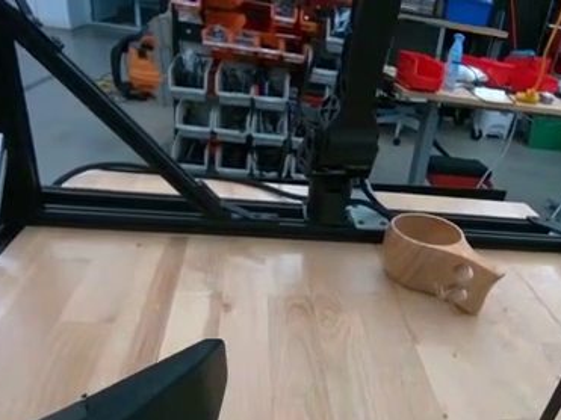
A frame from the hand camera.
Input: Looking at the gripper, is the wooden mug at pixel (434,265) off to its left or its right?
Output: right
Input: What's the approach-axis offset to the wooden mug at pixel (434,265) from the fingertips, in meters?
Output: Still 0.408 m.
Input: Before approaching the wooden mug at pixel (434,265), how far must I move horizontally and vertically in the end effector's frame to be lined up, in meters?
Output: Go 0.076 m right and 0.123 m down.
